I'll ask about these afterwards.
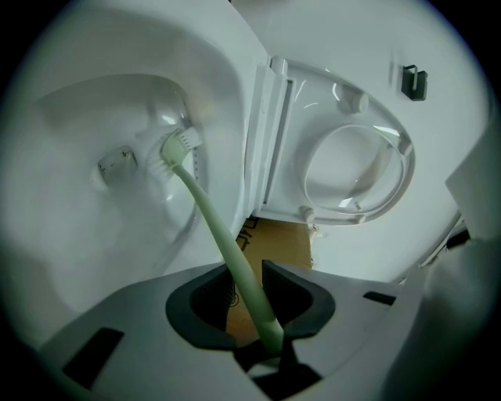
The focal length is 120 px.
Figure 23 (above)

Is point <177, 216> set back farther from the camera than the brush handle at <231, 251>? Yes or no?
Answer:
yes
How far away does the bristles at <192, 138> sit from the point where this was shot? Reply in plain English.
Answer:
The bristles at <192, 138> are at a depth of 18cm.
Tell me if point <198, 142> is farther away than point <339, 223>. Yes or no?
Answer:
no
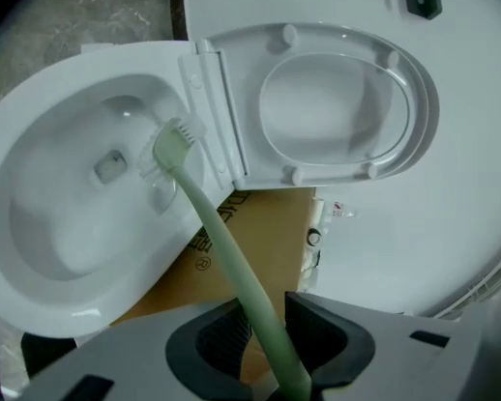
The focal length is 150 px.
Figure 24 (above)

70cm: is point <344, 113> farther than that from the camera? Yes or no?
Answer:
no
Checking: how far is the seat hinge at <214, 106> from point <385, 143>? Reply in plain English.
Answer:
The distance from the seat hinge at <214, 106> to point <385, 143> is 46cm.
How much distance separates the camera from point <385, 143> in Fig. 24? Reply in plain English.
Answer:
From where the picture was taken, point <385, 143> in Fig. 24 is about 30cm away.
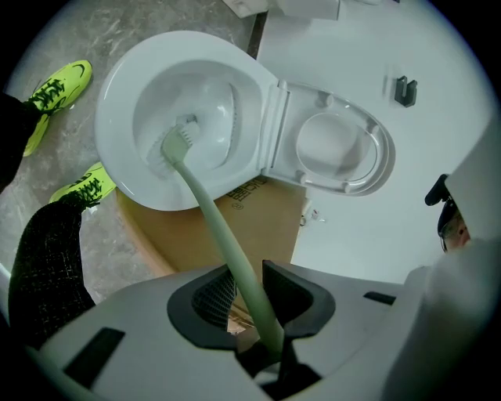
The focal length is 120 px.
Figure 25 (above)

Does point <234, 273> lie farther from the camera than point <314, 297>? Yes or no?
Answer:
yes
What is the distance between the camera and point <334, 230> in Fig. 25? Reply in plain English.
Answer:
The distance from the camera to point <334, 230> in Fig. 25 comes out to 76cm.
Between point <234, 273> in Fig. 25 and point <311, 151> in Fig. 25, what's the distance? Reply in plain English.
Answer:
Point <234, 273> in Fig. 25 and point <311, 151> in Fig. 25 are 55cm apart.
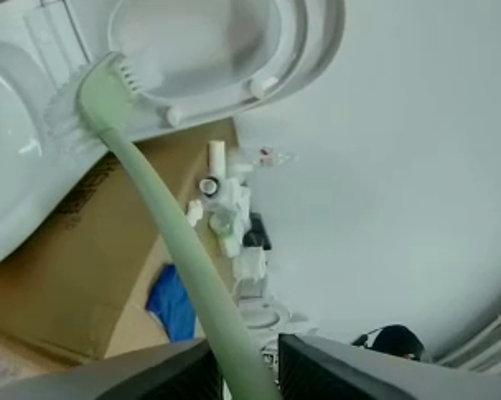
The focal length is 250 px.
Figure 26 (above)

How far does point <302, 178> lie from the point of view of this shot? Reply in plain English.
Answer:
Point <302, 178> lies at roughly 98cm from the camera.
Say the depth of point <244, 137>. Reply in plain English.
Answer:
Point <244, 137> lies at roughly 90cm from the camera.
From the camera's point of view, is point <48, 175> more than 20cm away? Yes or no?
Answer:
yes
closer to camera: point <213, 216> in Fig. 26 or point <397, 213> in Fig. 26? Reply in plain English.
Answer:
Between point <397, 213> in Fig. 26 and point <213, 216> in Fig. 26, the nearer to the camera turns out to be point <213, 216> in Fig. 26.
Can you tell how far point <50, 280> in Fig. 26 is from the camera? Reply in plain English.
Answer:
The depth of point <50, 280> in Fig. 26 is 34cm.
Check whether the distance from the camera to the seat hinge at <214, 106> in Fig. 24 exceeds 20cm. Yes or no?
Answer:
yes
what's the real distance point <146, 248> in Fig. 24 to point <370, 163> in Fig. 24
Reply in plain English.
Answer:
The distance from point <146, 248> in Fig. 24 to point <370, 163> in Fig. 24 is 52cm.
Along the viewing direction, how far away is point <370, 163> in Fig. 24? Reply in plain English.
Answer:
Point <370, 163> in Fig. 24 lies at roughly 29cm from the camera.
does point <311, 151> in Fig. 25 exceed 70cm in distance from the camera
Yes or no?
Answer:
no
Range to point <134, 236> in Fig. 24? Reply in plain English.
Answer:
From where the picture was taken, point <134, 236> in Fig. 24 is about 22cm away.
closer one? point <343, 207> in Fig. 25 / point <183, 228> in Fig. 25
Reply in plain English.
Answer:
From the camera's viewpoint, the closer of point <343, 207> in Fig. 25 and point <183, 228> in Fig. 25 is point <183, 228> in Fig. 25.
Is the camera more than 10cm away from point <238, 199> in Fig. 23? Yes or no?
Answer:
yes
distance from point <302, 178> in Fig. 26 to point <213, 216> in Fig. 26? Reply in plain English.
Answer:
Straight-line distance, point <302, 178> in Fig. 26 to point <213, 216> in Fig. 26: 44cm.
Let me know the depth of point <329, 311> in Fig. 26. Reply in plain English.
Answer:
In camera coordinates, point <329, 311> in Fig. 26 has a depth of 162cm.
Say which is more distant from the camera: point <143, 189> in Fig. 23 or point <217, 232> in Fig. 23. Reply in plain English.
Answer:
Seen from the camera, of point <143, 189> in Fig. 23 and point <217, 232> in Fig. 23 the further one is point <143, 189> in Fig. 23.
